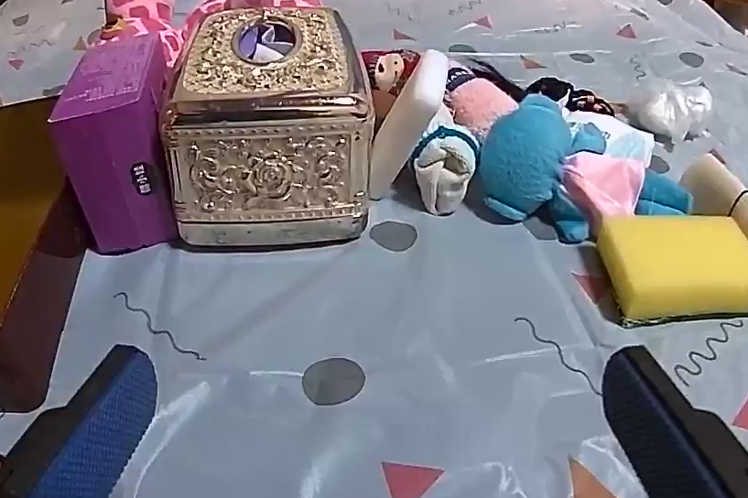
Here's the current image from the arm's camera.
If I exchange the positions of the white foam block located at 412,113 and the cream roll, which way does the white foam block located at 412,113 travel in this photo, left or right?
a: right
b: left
a
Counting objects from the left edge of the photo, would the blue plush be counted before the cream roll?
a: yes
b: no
a
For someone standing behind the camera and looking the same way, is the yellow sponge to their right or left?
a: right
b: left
a
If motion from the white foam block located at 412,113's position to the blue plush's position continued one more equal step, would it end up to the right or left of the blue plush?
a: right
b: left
a
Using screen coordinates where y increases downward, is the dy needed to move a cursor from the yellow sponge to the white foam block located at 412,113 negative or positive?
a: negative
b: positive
a
